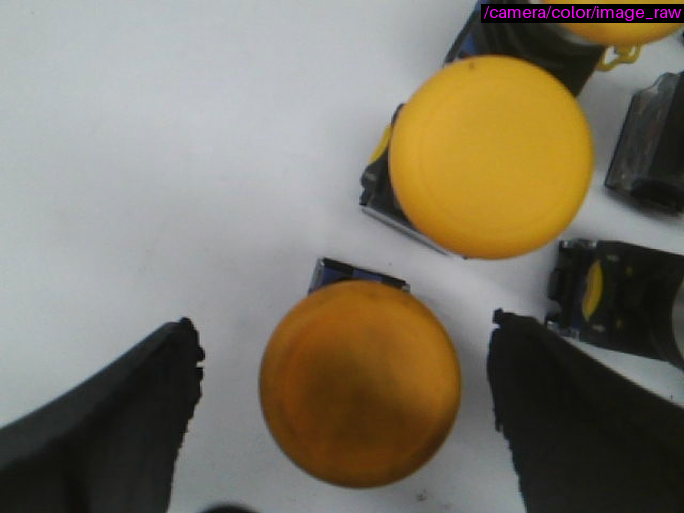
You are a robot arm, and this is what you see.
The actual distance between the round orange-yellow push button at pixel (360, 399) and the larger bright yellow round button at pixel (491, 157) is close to 51 mm.
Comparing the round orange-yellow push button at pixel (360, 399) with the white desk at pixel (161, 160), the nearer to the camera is the round orange-yellow push button.
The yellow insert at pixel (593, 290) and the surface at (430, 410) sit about 67 mm from each other.
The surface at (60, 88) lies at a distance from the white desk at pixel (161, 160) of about 40 mm.
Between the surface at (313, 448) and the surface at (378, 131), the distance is 108 mm.
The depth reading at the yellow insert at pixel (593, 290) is 139 mm.
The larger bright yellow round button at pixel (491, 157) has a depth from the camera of 99 mm.
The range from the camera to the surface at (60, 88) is 172 mm.
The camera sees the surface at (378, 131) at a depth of 174 mm.
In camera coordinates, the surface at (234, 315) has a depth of 172 mm.
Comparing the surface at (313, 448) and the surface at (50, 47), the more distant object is the surface at (50, 47).
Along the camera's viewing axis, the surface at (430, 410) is 98 mm out.
